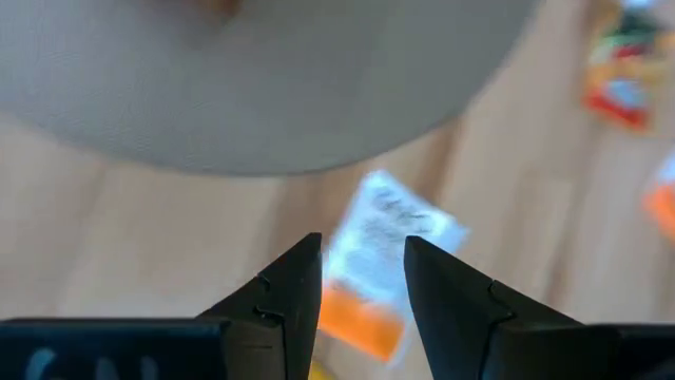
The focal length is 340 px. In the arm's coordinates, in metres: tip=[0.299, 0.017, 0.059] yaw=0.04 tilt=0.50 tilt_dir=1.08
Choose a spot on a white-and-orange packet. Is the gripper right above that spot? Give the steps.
White-and-orange packet: pixel (381, 248)
Where the gripper would land: (330, 242)
Offset right in the picture ≈ 0.026 m
Offset up in the picture ≈ -0.003 m
Picture right, in the arm's axes = (cos(yaw), sin(yaw)) = (cos(0.04), sin(0.04)) = (0.999, 0.040)
Picture up, in the arm's axes = (-sin(yaw), cos(yaw)) = (-0.040, 0.999)
Move = offset right * picture right + offset up * picture up = 0.026 * (0.999, 0.040) + (-0.003) * (-0.040, 0.999) = (0.026, -0.002) m
Goal = tip + move = (0.299, 0.017) + (0.026, -0.002) = (0.325, 0.015) m
Distance to move = sqrt(0.026^2 + (-0.002)^2) = 0.026 m
Lined up (within 0.02 m)? 0.026 >= 0.02, so no
